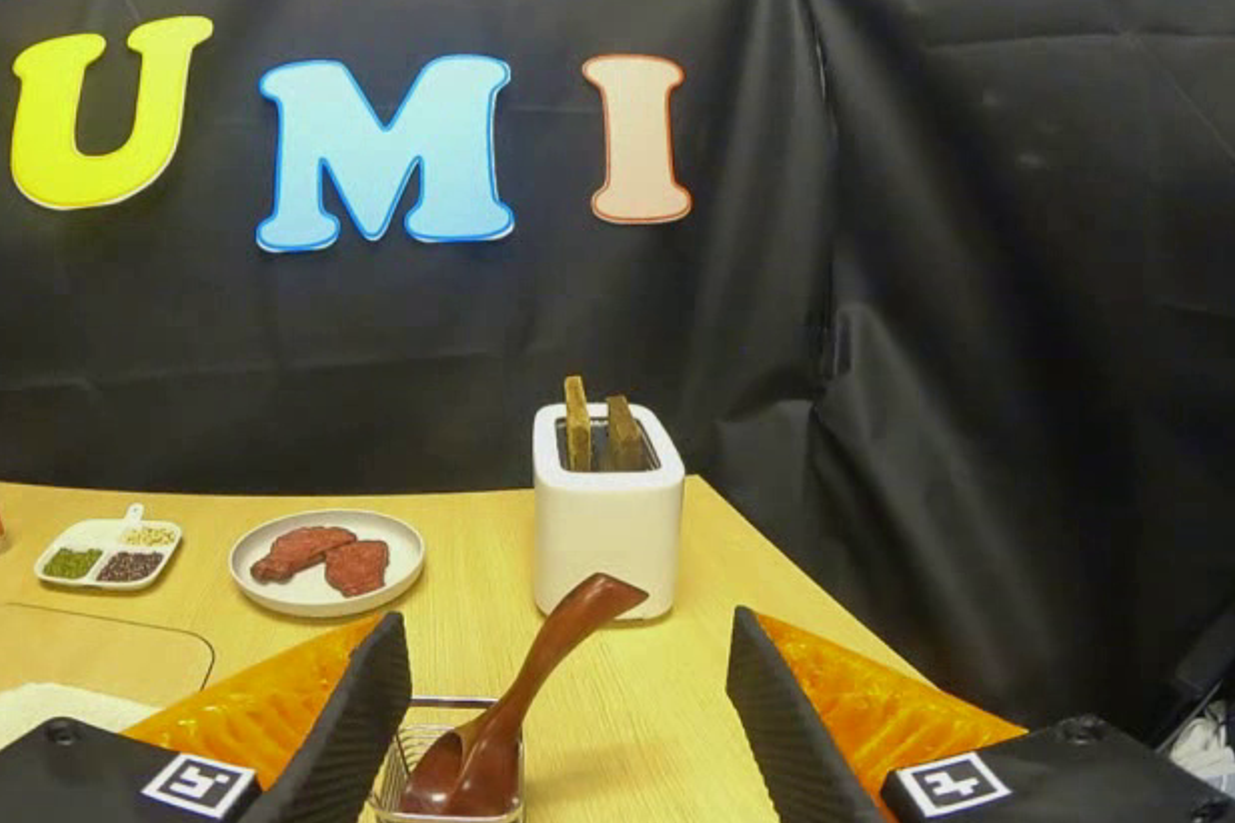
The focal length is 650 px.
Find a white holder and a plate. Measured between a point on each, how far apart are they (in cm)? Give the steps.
White holder: at (607, 515), depth ≈ 48.9 cm
Plate: at (303, 595), depth ≈ 53.7 cm
Difference in the image plane ≈ 30.7 cm
Depth difference = 53.7 − 48.9 = 4.8 cm
Distance = √(difference in the image plane² + depth difference²) = √(30.7² + 4.8²) = 31.1 cm
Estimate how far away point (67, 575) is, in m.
0.476
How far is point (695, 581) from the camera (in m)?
0.591
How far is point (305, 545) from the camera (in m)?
0.612
